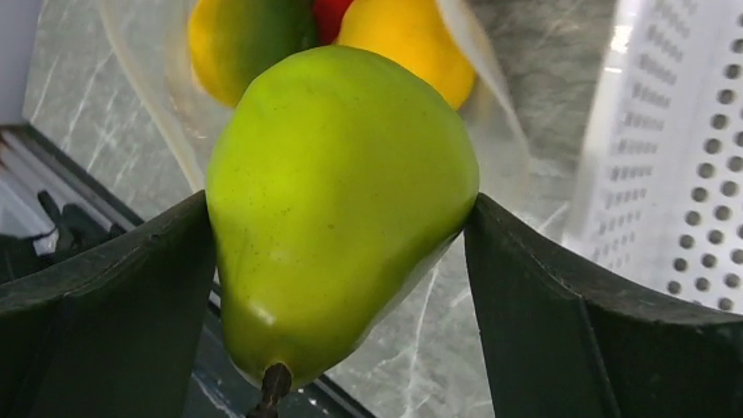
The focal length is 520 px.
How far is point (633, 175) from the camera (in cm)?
23.0
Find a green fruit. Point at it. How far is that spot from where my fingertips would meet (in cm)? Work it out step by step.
Where the fingertips would meet: at (340, 203), depth ≈ 14.9 cm
Green fruit: at (341, 175), depth ≈ 10.8 cm
Ahead = object depth - fingertip depth = 10.8 - 14.9 = -4.1 cm
Right of the fingertips ≈ 0.2 cm
Down from the fingertips ≈ -1.1 cm
Distance = √(ahead² + right² + down²) = √((-4.1)² + 0.2² + (-1.1)²) = 4.2 cm
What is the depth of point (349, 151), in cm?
11.0
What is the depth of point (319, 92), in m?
0.12
